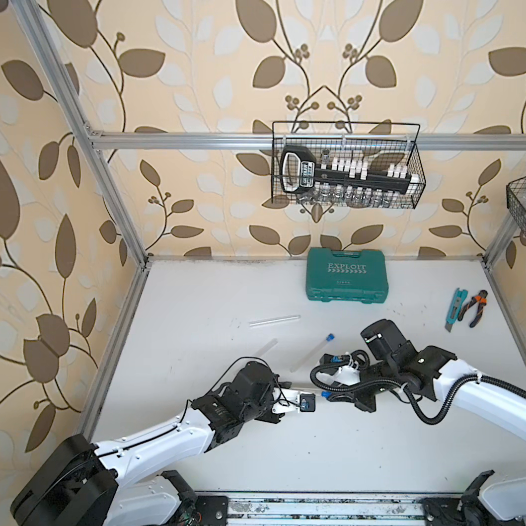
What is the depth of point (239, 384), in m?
0.65
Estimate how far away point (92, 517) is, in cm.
41.3
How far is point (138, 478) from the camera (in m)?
0.48
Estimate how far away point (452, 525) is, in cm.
74.1
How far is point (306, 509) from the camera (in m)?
0.77
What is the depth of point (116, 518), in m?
0.50
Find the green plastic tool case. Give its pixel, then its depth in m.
(367, 281), 1.110 m
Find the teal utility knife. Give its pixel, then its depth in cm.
(458, 298), 111.2 cm
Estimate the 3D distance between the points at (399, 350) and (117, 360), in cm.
76.0
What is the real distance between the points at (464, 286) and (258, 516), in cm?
86.8
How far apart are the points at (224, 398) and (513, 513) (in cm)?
51.7
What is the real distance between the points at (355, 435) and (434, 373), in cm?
36.6
